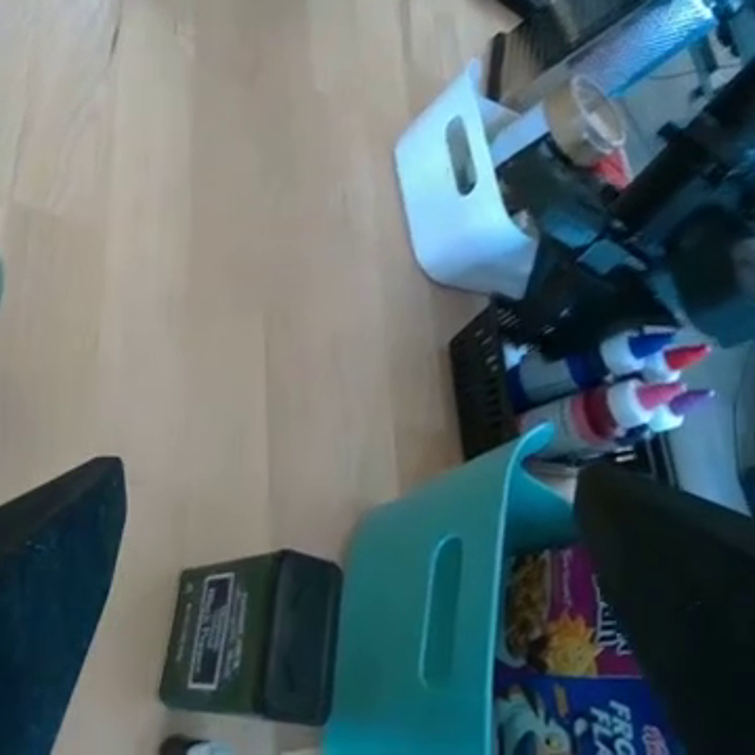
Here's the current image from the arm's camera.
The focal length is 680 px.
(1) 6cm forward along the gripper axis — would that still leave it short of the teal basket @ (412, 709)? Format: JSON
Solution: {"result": true}
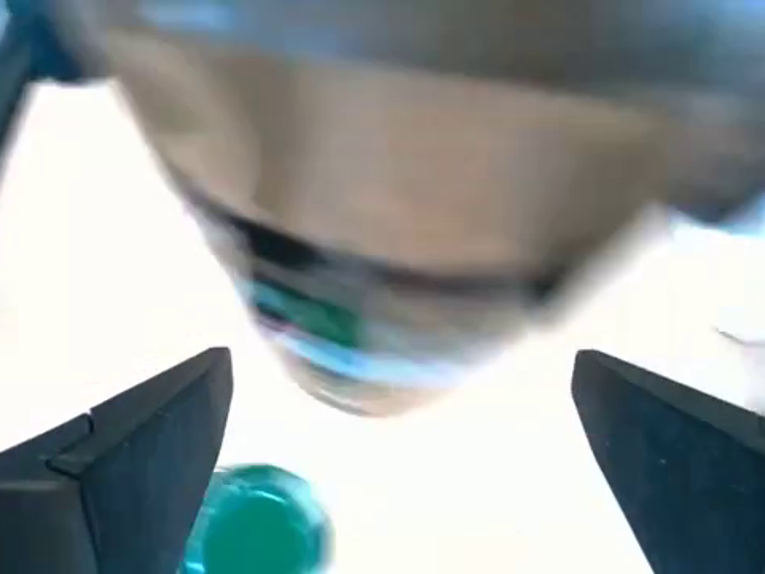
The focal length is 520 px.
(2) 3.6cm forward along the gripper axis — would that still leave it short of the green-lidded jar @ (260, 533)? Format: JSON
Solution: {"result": false}
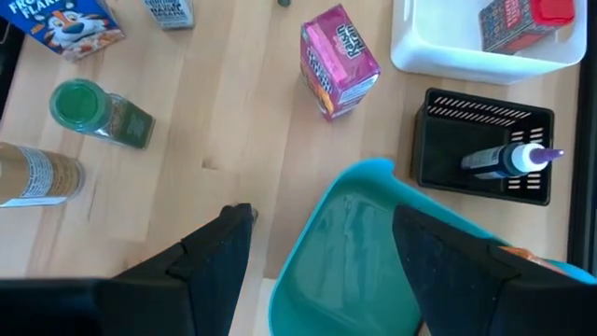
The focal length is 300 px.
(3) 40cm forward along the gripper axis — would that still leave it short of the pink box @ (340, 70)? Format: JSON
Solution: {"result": false}
